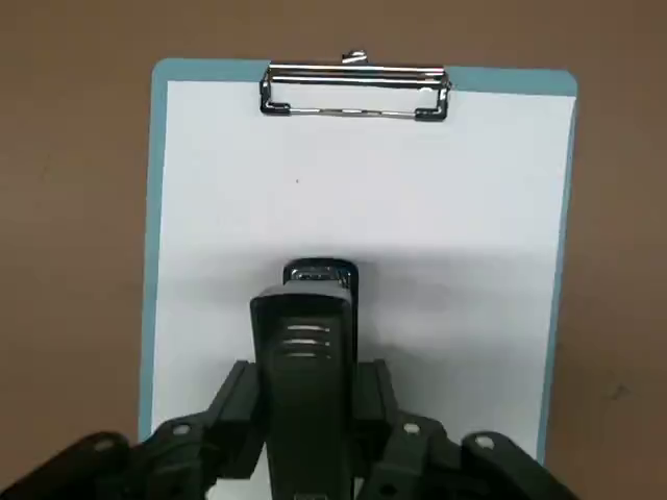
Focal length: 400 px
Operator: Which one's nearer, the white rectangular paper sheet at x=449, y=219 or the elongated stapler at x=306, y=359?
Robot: elongated stapler
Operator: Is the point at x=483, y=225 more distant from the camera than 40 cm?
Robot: no
